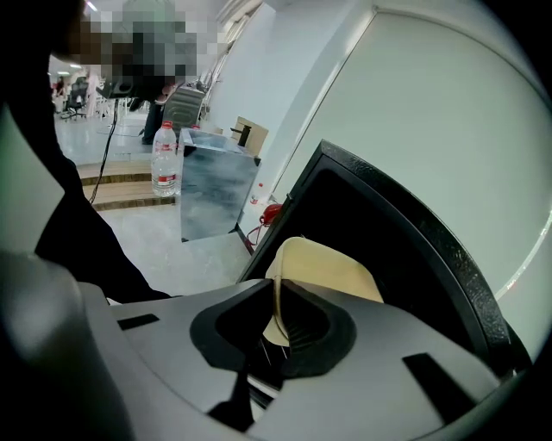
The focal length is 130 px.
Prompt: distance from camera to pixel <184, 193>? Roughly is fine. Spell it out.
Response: seven hundred thirty-four millimetres

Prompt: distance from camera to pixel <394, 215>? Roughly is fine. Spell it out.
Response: one hundred one millimetres

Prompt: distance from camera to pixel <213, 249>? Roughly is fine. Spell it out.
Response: one thousand one hundred ten millimetres

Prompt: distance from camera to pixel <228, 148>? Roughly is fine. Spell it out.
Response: nine hundred fifty-four millimetres

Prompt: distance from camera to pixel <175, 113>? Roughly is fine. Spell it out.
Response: one thousand one hundred ninety-eight millimetres

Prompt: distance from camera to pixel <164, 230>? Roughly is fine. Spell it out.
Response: nine hundred eighty-nine millimetres

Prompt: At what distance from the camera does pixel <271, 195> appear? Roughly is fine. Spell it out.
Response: one thousand two hundred seventy-two millimetres

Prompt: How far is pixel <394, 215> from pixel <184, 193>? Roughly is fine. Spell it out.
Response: nine hundred sixty-six millimetres

